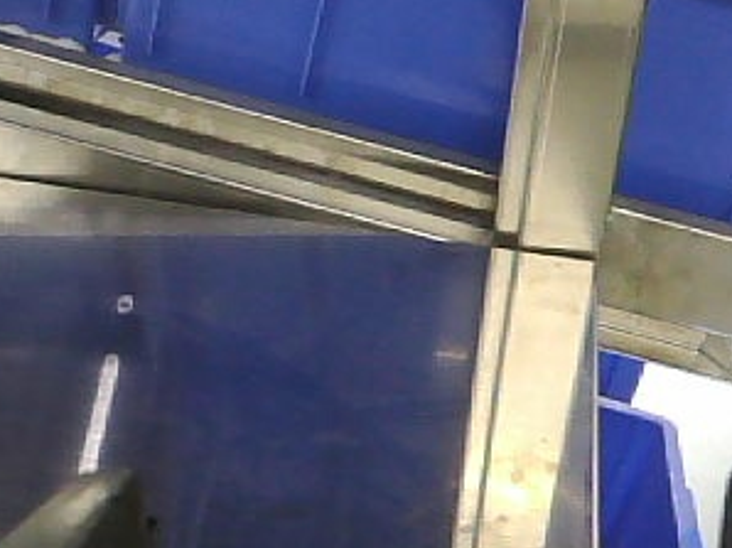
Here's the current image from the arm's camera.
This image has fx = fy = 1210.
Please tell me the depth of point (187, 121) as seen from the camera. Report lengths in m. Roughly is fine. 0.76 m from the camera.
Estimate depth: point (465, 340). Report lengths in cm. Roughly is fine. Looks like 61 cm.
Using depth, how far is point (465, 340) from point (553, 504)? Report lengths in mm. They're about 131 mm apart.
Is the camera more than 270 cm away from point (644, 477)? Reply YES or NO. NO
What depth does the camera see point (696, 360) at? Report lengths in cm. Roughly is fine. Its depth is about 81 cm.
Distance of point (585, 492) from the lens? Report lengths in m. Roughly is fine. Maybe 0.51 m.
